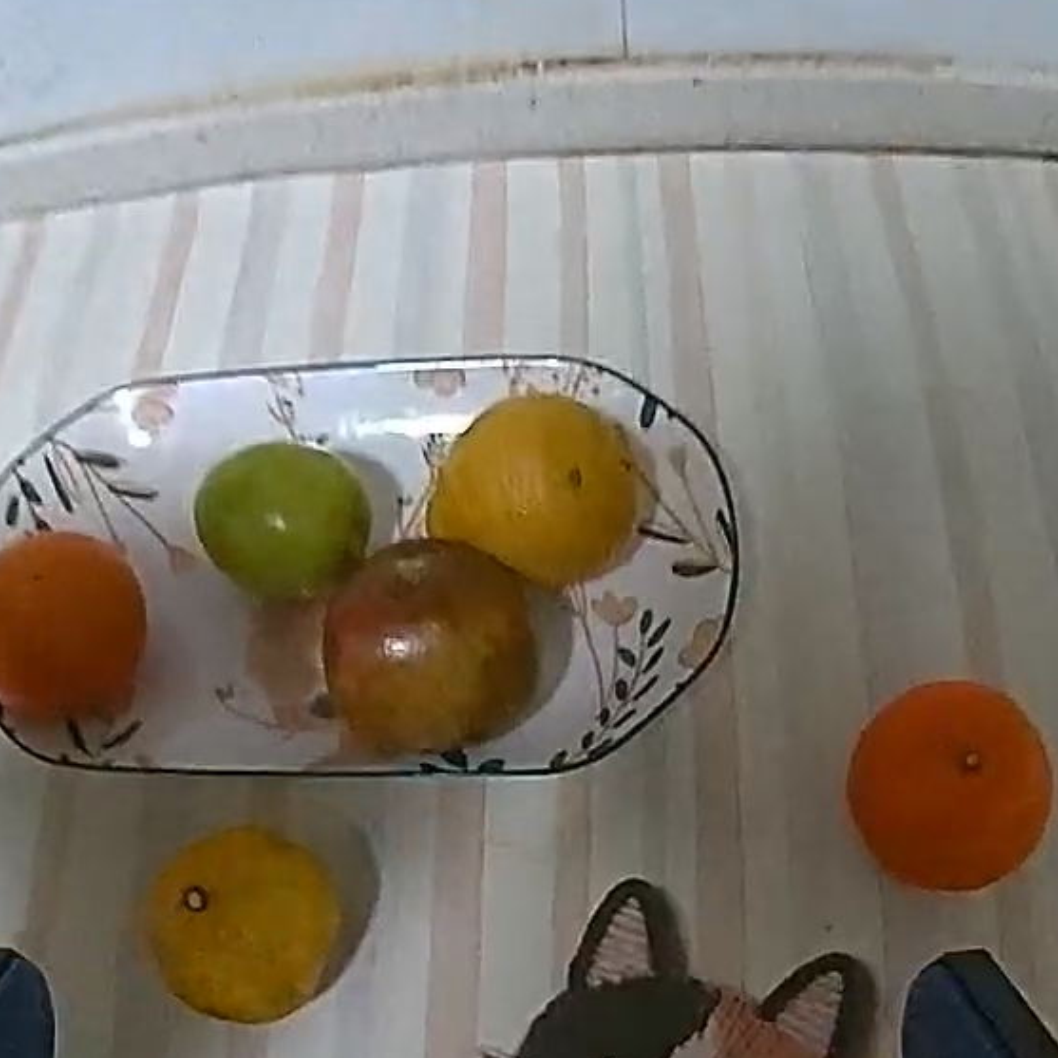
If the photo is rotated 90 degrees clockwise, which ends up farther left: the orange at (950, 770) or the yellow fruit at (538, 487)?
the orange
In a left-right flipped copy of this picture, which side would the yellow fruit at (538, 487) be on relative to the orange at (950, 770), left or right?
right
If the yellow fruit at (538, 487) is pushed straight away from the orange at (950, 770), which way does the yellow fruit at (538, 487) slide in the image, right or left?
left
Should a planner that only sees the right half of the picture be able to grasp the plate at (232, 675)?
no
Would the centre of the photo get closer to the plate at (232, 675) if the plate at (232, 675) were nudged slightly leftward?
no
